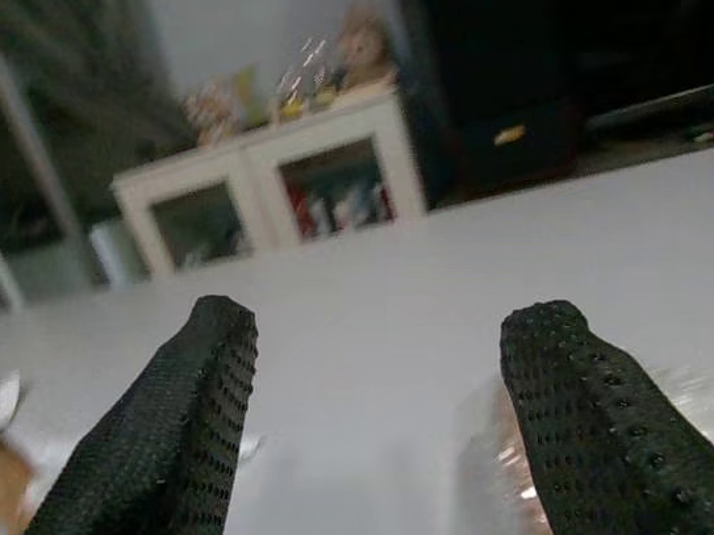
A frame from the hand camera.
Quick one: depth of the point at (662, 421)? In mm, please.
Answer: 66 mm
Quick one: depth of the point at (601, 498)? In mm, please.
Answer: 68 mm
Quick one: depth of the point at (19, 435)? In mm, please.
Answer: 423 mm
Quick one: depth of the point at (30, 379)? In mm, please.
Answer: 552 mm
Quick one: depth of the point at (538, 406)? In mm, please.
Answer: 89 mm
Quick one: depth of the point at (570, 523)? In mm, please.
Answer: 77 mm
